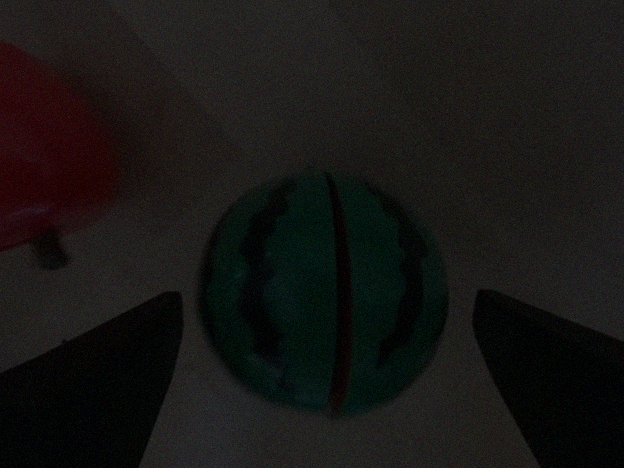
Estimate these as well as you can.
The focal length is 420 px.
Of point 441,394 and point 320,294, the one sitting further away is point 441,394.
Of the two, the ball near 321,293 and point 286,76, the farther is point 286,76.
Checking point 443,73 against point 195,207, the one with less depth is point 443,73.
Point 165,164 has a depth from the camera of 5.4 in.
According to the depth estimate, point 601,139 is 4.4 in from the camera.
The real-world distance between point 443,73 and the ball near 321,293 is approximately 2.7 in.
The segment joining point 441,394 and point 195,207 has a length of 4.2 in.
